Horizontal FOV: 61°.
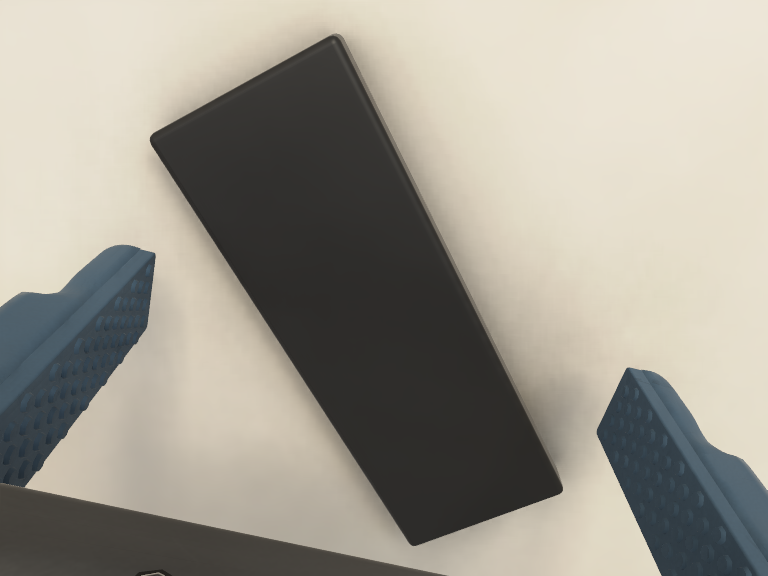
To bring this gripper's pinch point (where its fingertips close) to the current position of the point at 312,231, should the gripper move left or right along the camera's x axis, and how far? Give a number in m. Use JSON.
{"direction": "left", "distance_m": 0.018}

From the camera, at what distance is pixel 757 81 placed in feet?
0.49

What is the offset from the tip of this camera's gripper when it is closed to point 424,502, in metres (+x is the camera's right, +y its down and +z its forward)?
(0.011, 0.049, 0.037)

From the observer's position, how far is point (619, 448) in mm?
147

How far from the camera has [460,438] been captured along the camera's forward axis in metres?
0.18

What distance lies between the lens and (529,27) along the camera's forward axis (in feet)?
0.48

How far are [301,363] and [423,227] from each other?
0.05 meters

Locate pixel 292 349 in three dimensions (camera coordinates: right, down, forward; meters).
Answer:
(-0.024, 0.016, 0.169)

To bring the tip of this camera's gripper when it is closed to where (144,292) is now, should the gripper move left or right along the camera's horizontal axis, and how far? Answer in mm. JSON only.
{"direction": "left", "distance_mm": 53}

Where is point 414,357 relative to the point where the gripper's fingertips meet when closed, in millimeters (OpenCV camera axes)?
(7, 4, 17)

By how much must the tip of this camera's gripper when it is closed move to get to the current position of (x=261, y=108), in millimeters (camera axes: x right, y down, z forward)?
(-28, -54, -8)

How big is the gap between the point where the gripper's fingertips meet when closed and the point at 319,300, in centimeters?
2.3

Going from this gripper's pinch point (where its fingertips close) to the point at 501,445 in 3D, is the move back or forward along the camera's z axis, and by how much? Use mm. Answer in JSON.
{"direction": "forward", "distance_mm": 28}

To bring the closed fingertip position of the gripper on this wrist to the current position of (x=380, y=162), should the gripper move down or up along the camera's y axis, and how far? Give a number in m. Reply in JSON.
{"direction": "up", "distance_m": 0.043}

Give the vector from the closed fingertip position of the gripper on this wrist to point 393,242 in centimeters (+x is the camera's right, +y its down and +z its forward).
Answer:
(0.1, -2.5, 0.4)

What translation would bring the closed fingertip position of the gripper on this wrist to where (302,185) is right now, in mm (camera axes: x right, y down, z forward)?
(-20, -38, -1)

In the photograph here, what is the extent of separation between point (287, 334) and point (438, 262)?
4.3 cm

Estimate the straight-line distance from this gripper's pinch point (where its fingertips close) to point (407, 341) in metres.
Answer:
0.02

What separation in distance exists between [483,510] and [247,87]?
0.438ft

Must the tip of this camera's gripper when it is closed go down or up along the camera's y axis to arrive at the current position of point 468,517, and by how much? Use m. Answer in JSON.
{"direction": "down", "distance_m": 0.054}
